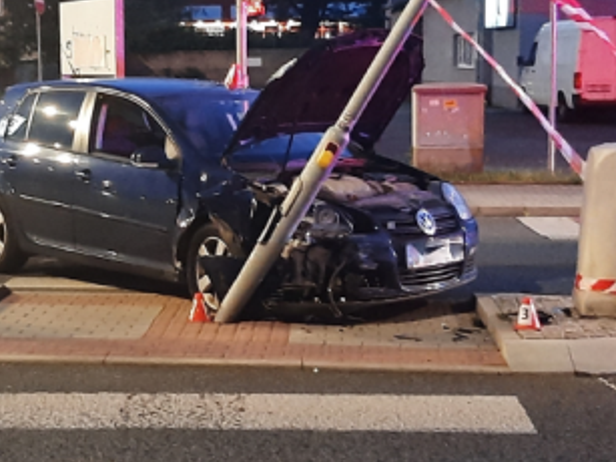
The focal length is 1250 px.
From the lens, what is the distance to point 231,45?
48.3m

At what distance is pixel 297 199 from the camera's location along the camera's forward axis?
25.5 ft

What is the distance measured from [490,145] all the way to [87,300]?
16386mm

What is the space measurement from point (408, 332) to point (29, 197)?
341cm

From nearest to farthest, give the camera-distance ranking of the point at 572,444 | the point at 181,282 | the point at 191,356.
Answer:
the point at 572,444 → the point at 191,356 → the point at 181,282

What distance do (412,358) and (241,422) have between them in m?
1.53

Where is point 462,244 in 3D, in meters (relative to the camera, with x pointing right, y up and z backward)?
(1.03, -0.08, -8.55)

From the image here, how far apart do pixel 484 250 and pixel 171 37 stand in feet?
114

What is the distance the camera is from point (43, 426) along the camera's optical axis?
20.3 feet

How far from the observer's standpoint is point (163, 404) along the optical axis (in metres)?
6.61

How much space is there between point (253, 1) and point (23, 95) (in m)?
7.00

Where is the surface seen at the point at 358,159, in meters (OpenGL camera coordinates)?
(0.36, 0.52, -9.11)

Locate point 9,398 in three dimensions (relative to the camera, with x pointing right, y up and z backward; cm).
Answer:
(-162, -91, -669)

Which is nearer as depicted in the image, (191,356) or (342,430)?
(342,430)

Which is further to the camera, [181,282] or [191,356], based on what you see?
[181,282]

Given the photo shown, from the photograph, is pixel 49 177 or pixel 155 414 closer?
pixel 155 414

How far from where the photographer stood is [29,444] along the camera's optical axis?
5904 millimetres

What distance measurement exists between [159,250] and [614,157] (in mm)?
3150

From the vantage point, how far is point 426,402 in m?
6.72

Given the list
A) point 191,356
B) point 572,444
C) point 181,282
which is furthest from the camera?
point 181,282

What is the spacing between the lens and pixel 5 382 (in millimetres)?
7011

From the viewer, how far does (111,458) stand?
5725mm

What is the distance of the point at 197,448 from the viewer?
5890 millimetres
